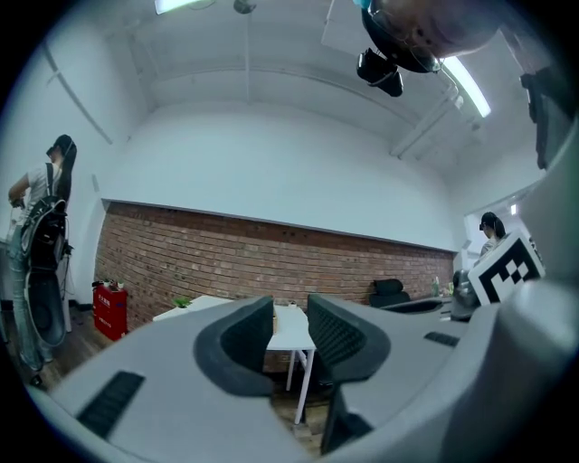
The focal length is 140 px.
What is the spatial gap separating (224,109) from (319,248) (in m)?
2.021

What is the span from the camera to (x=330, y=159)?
1319 millimetres

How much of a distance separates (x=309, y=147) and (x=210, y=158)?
1.004m

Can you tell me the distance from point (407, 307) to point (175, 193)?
57.95 inches

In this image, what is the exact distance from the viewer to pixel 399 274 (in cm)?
125.4

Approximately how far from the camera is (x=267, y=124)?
1320mm

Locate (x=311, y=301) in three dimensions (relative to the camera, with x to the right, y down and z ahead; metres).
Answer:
(0.018, 0.059, 0.103)

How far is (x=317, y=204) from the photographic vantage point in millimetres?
1138

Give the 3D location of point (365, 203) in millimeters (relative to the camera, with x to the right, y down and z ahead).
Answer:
(759, -258, 1246)

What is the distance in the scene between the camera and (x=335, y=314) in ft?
0.245

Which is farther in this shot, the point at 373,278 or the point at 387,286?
the point at 373,278

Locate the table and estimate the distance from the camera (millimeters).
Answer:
(294,333), 564 millimeters

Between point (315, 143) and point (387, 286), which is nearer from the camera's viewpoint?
point (387, 286)

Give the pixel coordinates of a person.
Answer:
(39, 184)

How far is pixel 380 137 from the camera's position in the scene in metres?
1.679

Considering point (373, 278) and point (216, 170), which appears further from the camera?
point (373, 278)

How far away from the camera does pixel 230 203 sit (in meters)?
1.012

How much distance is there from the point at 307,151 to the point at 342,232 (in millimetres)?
896

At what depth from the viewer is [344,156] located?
1371mm
